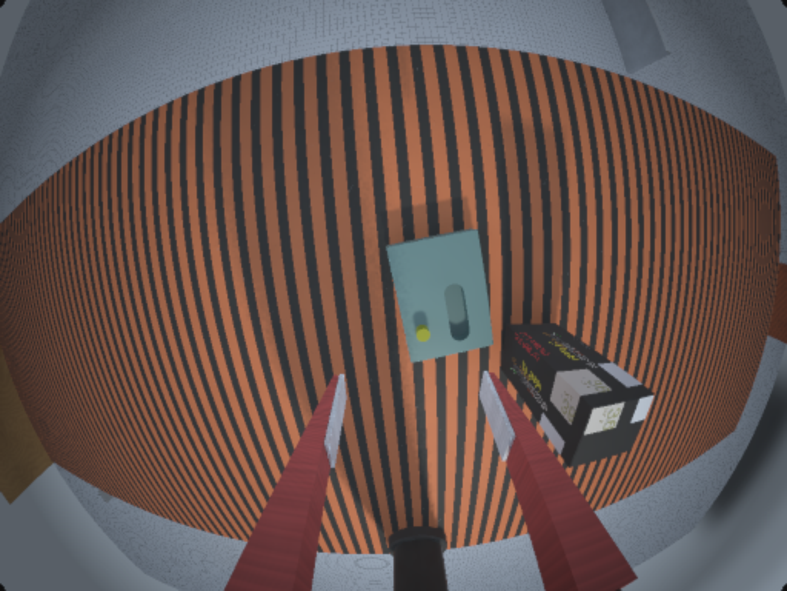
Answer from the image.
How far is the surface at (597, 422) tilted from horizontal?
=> approx. 1 deg
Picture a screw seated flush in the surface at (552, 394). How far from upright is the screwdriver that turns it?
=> approx. 90 deg
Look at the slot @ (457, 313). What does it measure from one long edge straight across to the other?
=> approx. 0.017 m
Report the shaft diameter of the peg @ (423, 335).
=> approx. 0.011 m
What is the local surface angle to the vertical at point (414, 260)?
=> approx. 90 deg
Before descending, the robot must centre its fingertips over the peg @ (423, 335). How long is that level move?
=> approx. 0.023 m
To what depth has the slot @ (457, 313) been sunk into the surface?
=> approx. 0.011 m
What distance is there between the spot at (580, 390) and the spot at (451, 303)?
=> approx. 0.133 m
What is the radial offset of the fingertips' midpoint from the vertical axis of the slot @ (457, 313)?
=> approx. 0.045 m
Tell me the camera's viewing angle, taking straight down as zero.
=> approx. 13 deg
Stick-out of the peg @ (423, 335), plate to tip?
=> approx. 0.011 m
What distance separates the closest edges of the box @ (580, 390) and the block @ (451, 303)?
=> approx. 0.020 m
